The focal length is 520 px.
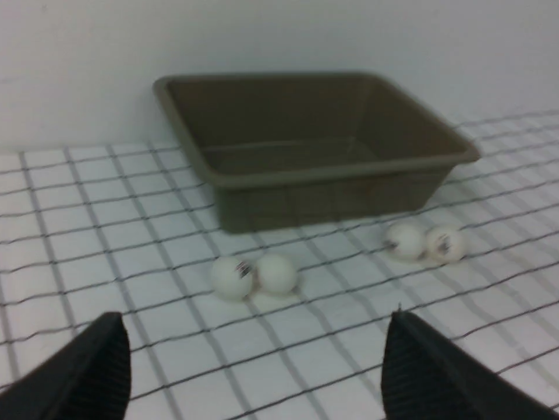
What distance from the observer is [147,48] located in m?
0.578

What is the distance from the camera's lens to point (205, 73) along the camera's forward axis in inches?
24.72

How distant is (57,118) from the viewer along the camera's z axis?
58.1 cm

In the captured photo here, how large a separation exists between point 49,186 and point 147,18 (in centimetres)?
21.4

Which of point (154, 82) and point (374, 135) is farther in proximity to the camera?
point (374, 135)

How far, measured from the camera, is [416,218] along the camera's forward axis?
2.232 ft

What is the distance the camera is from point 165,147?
0.687 meters

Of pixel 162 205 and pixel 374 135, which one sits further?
pixel 374 135

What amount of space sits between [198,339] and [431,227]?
0.325 m

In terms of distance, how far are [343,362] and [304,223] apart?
0.616 feet

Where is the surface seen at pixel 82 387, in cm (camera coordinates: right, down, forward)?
(-3.2, 2.9, 8.4)

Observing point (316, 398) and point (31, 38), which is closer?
point (316, 398)

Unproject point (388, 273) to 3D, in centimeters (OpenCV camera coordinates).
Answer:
(11.7, 6.9, 57.2)

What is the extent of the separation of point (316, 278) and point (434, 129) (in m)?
0.228

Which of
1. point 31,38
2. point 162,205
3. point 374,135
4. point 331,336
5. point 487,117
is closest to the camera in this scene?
point 331,336

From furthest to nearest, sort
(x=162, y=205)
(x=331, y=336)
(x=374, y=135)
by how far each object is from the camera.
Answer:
1. (x=374, y=135)
2. (x=162, y=205)
3. (x=331, y=336)

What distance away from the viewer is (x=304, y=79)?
26.25 inches

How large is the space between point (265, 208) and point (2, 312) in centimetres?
25.5

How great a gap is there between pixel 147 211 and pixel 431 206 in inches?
14.74

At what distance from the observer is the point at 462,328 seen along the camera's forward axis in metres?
0.522

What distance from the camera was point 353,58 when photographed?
71.4 cm

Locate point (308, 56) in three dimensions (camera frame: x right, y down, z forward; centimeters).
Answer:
(3.6, -19.6, 67.9)

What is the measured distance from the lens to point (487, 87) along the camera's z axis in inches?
34.20
